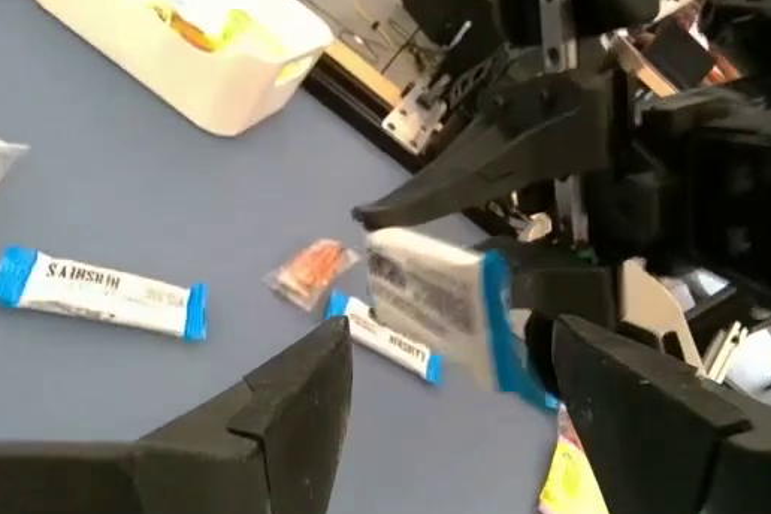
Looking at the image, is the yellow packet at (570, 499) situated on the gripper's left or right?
right
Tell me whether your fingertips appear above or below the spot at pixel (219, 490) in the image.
above
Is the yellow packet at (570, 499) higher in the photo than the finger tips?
no
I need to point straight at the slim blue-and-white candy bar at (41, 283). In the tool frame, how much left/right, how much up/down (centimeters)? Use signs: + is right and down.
(-17.7, 3.0)
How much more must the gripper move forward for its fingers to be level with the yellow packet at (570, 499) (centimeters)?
16.7
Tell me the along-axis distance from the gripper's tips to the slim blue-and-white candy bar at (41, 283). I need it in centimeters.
10.5
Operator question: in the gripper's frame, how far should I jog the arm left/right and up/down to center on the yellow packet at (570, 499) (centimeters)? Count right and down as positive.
(10.6, 22.2)
